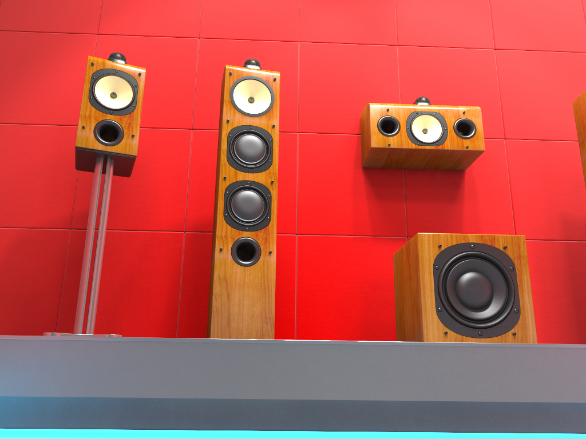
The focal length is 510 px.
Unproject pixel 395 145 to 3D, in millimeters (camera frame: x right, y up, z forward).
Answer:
(438, 316, 2163)

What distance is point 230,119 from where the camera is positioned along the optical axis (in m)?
1.80

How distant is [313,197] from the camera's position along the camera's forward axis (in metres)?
2.33

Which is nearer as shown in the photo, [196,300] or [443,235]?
[443,235]

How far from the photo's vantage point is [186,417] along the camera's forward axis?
1.50 meters

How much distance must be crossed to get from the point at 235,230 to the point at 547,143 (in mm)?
1661

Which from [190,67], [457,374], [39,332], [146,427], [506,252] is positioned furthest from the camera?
[190,67]

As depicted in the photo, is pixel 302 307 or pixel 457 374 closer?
pixel 457 374

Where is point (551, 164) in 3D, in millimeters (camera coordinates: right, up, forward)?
(1237, 264, 2424)

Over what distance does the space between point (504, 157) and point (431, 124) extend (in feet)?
1.54

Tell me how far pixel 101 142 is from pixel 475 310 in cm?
137

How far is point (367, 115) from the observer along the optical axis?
7.44ft

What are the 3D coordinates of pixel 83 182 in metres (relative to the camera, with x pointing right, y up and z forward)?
(-0.95, 0.17, 2.30)

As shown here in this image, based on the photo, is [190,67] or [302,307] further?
[190,67]

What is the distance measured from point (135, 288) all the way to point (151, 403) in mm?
762

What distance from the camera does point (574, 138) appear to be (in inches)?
97.2

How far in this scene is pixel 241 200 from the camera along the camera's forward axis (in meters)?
1.72

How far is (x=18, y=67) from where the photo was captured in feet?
8.02

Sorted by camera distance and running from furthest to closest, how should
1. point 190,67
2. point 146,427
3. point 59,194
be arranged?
1. point 190,67
2. point 59,194
3. point 146,427

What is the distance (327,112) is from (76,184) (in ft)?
3.96

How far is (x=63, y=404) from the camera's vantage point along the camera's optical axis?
1493 millimetres

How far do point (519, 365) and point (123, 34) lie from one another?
2.27 m

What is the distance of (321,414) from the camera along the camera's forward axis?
1515 millimetres
